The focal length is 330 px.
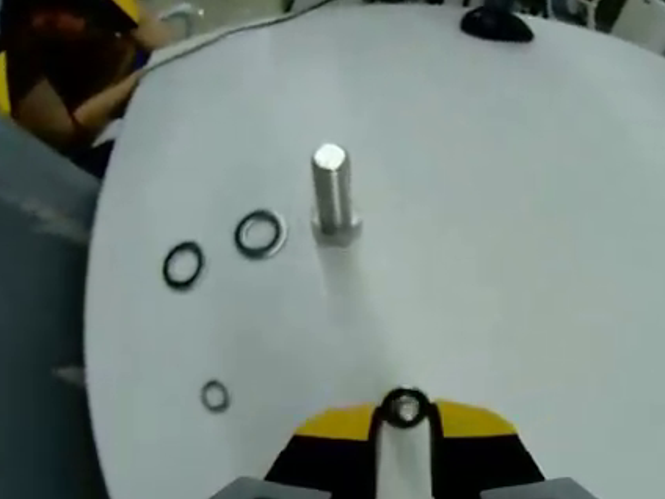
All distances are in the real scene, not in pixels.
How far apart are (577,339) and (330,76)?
0.311 m

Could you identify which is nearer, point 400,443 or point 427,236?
point 400,443

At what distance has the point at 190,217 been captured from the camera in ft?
0.759

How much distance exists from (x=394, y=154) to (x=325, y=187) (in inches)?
3.86

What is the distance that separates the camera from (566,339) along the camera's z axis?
6.67 inches

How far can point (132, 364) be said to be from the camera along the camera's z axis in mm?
185

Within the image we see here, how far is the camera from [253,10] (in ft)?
6.870

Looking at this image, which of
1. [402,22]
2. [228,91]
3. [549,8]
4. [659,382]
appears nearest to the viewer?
[659,382]

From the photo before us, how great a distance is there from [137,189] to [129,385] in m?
0.159

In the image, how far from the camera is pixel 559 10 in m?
1.141

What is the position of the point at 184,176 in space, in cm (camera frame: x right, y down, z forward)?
(-12.3, -5.9, 25.0)

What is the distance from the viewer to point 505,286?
0.625ft

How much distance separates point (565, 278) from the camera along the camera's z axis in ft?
0.617

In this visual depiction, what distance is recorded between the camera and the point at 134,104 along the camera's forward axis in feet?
1.027

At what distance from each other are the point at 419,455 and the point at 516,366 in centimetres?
7.9

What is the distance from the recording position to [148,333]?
0.637ft

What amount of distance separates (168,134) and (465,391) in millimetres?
320

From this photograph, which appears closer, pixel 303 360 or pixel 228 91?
pixel 303 360

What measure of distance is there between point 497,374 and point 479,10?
1.418 feet

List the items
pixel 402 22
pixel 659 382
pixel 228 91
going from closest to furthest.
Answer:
pixel 659 382 → pixel 228 91 → pixel 402 22

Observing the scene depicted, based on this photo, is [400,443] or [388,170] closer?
[400,443]

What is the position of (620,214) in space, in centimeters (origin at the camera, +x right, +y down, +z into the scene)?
(24.7, -3.4, 20.9)

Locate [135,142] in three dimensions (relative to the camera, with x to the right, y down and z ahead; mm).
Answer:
(-202, -106, 280)
